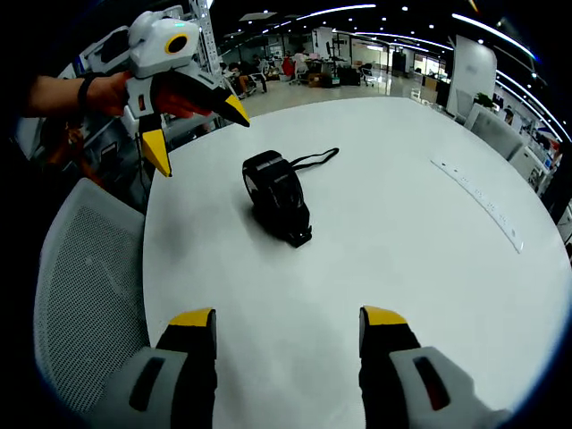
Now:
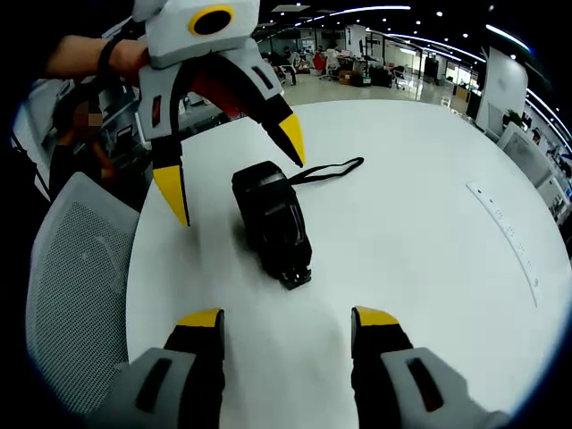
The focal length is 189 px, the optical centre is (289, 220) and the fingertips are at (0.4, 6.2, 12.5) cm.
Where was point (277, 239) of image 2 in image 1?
[285, 200]
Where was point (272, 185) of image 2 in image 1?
[277, 163]
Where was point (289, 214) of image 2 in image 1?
[292, 180]
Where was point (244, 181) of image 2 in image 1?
[255, 164]
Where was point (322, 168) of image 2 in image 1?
[305, 158]
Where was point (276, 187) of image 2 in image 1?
[281, 163]
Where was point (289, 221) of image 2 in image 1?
[293, 186]
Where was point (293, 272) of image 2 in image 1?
[297, 232]
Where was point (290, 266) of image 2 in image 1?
[294, 228]
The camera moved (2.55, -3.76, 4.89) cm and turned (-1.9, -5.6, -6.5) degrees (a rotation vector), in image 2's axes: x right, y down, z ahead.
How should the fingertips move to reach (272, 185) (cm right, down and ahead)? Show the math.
Same point in image 1: (277, 163)
Lens distortion: small
Without the rotation = (277, 163) rotated by (1.9, 5.6, 6.5) degrees = (302, 156)
Shift in x = 302 - 272 = 30 px
Pixels from centre = 302 - 289 = 13 px
Depth = (focal length · move right - pixels from centre · move ahead) / shift = (189 · 2.55 - 13 · 4.89) / 30 = (481.95 - 63.57) / 30 = 418.38 / 30 = 13.9 cm
Right of the camera = (x - centre x) · depth / focal length = (272 - 289) · 13.9 / 189 = -1.3 cm
Down from the camera = (y - centre y) · depth / focal length = (185 - 220) · 13.9 / 189 = -2.6 cm
From the fingertips = (right, down, depth) - fingertips = (-1.3, -2.6, 13.9) - (0.4, 6.2, 12.5) = (-1.7, -8.8, 1.4) cm
If I closed now, would that point be between the fingertips? no
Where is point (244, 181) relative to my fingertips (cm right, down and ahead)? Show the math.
Same point in image 1: (255, 164)
Lens distortion: small
Without the rotation = (255, 164) rotated by (1.9, 5.6, 6.5) degrees = (280, 155)
Shift in x = 280 - 244 = 36 px
Pixels from centre = 280 - 289 = -9 px
Depth = (focal length · move right - pixels from centre · move ahead) / shift = (189 · 2.55 - (-9) · 4.89) / 36 = (481.95 - (-44.01)) / 36 = 525.96 / 36 = 14.6 cm
Right of the camera ≈ -3.6 cm
Down from the camera ≈ -3.1 cm
From the fingertips = (right, down, depth) - fingertips = (-3.6, -3.1, 14.6) - (0.4, 6.2, 12.5) = (-4.0, -9.3, 2.1) cm
If I closed now, would that point be between the fingertips? no
